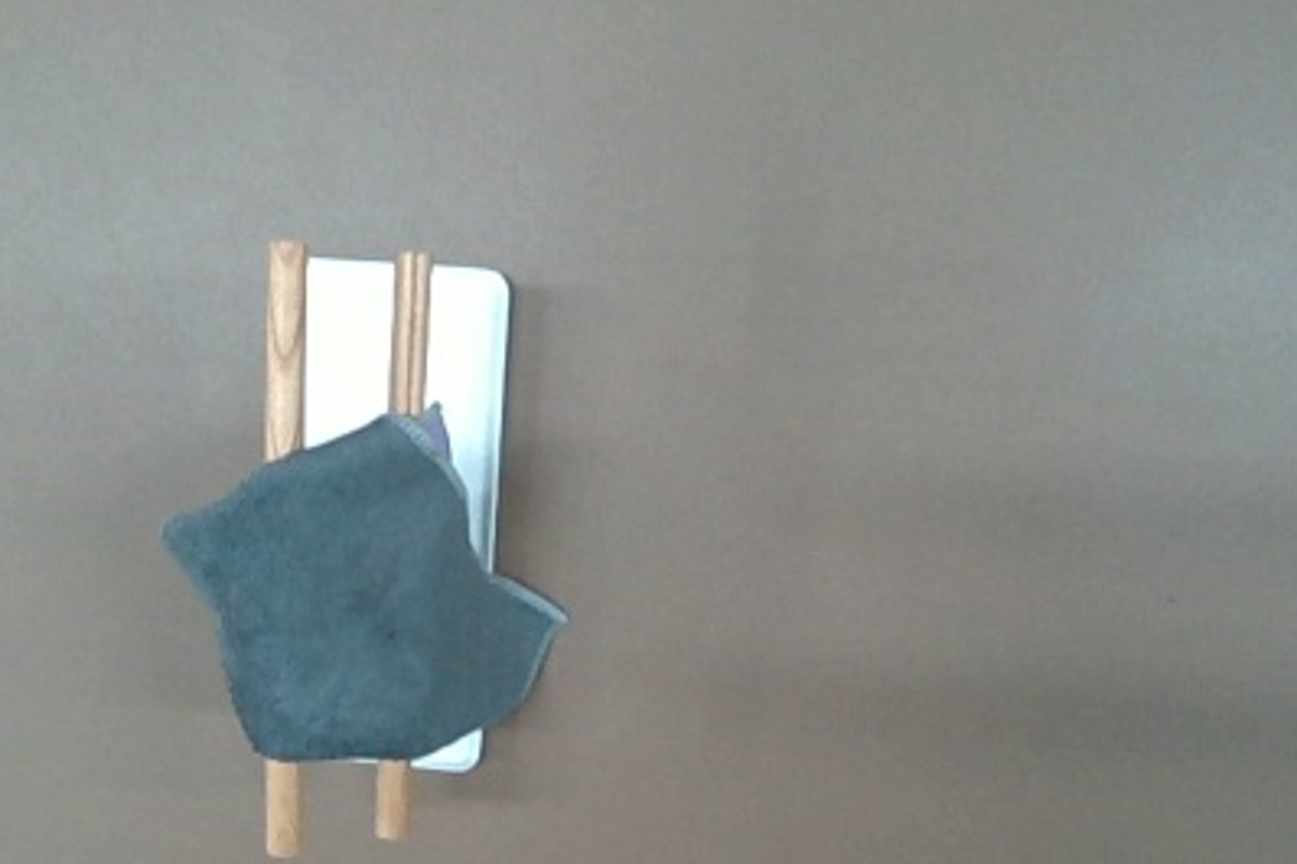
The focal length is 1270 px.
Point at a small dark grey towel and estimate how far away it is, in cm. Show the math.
Pixel: (369, 634)
Opposite edges: (226, 670), (470, 547)
Size in pixels = sqrt((470 - 226)^2 + (670 - 547)^2) = 273 px
Real size: about 10.9 cm
Distance = focal length * real size / size in pixels = 1270 * 10.9 / 273 = 50.7 cm
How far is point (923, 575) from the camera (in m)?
0.59
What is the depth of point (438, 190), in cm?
57.6
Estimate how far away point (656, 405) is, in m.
0.58
